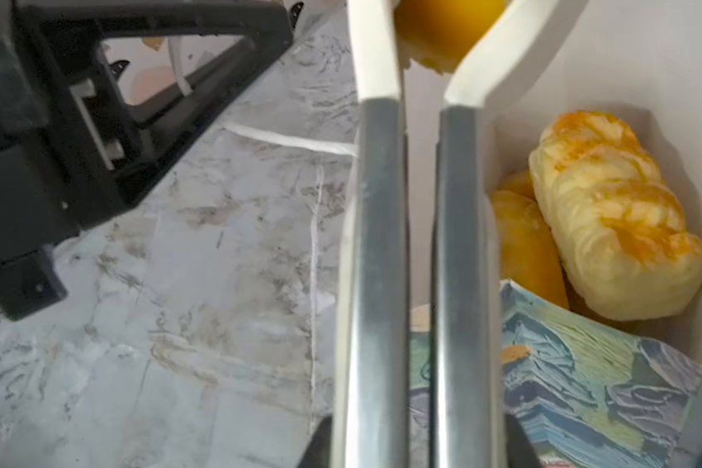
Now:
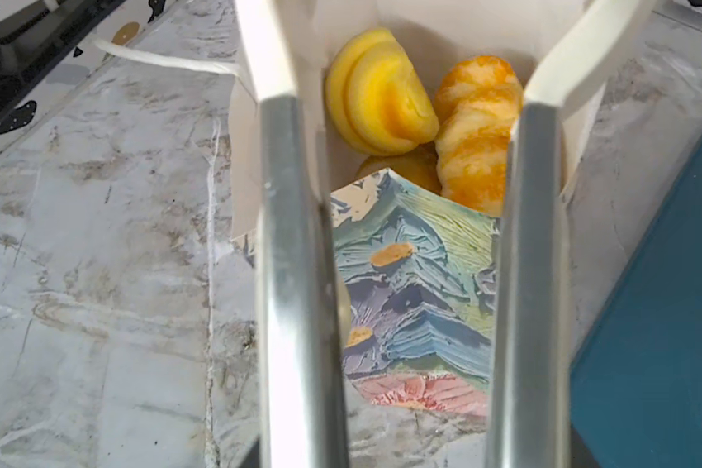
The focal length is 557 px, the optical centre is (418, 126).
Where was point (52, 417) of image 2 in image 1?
[165, 460]
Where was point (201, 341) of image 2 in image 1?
[304, 394]
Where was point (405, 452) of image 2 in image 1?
out of view
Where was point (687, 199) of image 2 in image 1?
out of view
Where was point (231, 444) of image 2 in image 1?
out of view
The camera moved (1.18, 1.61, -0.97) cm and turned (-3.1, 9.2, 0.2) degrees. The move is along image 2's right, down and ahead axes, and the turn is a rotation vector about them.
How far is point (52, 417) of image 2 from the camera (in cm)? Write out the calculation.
Same point in image 1: (165, 460)
Lens distortion: small, but non-square pixels can throw off triangulation
Estimated depth ≈ 41.4 cm
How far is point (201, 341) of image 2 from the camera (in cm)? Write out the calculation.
Same point in image 1: (304, 394)
Lens distortion: small, but non-square pixels can throw off triangulation
Estimated depth ≈ 43.4 cm
